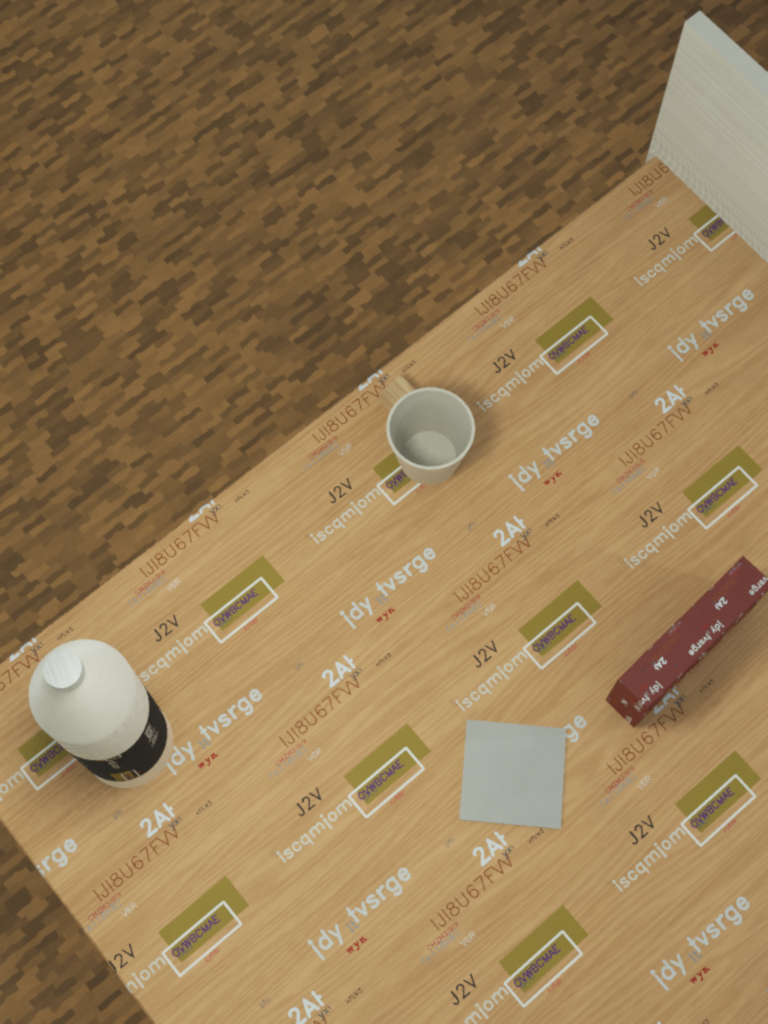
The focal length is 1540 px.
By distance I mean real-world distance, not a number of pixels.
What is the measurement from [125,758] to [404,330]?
1.435 metres

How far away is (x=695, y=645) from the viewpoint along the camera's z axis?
1.426 meters

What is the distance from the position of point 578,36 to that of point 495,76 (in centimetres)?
17.9

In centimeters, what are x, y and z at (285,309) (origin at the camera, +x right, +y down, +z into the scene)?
(-17.2, -35.3, 267.8)

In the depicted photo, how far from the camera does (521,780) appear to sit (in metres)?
1.476

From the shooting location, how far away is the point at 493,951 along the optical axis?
142.7 cm

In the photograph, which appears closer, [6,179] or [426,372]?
[426,372]

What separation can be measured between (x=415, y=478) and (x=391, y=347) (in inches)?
44.07

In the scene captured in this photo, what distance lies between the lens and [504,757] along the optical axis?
1.483m

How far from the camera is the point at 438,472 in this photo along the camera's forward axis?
1.518m

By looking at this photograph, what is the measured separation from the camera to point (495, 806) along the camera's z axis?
1.468 meters

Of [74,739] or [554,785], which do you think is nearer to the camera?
[74,739]

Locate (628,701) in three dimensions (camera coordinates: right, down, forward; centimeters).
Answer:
(22.9, 17.8, 144.2)

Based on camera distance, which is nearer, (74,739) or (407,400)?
(74,739)

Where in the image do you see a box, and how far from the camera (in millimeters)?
[688,641], 1427 millimeters

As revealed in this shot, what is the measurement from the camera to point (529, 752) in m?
1.484

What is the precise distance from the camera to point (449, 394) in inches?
60.05

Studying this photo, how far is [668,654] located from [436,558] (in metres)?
0.261

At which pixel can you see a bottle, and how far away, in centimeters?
[101, 713], 124.5 centimeters
